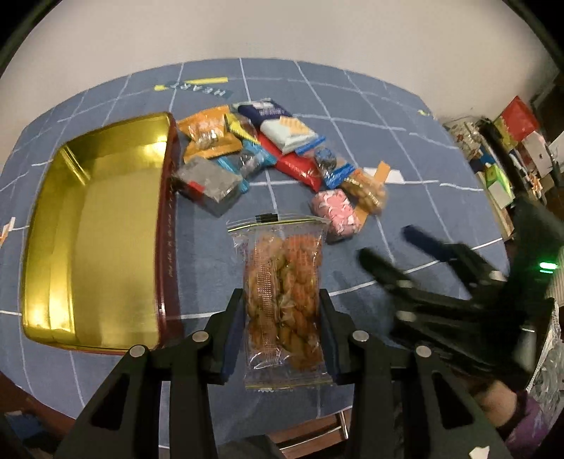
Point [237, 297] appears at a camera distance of 106 millimeters.
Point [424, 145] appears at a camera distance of 346 millimeters.
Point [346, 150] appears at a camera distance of 279 millimeters.
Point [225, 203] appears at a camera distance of 199 millimeters.
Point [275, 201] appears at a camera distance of 225 millimeters.
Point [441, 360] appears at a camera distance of 57 millimeters.
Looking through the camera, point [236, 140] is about 227 millimeters away.
